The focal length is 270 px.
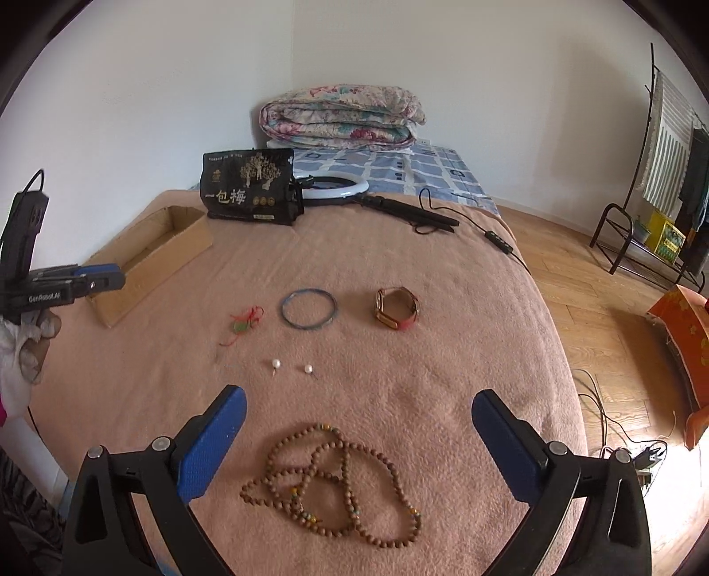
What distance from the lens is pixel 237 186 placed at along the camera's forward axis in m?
0.48

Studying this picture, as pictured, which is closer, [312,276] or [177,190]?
[312,276]

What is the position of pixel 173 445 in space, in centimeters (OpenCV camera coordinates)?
(-5.6, 4.2, 6.2)

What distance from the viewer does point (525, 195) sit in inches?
57.49

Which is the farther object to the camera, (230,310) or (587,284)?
(587,284)

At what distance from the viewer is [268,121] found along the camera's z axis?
3.275 ft

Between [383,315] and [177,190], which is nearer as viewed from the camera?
[383,315]

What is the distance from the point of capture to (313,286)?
0.37 metres

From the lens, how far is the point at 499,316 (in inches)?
13.61

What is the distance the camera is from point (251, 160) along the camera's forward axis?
1.474 ft

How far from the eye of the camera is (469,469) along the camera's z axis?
7.98 inches

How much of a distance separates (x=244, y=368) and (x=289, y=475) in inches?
4.95

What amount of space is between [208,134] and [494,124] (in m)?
1.52

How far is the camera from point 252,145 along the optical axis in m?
1.09

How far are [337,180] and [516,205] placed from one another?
1.44 meters

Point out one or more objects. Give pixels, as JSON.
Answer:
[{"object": "brown bead necklace", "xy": [337, 483]}]

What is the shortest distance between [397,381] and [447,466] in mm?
102

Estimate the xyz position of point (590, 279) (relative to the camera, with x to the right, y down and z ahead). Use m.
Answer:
(1.226, -0.148, 1.037)
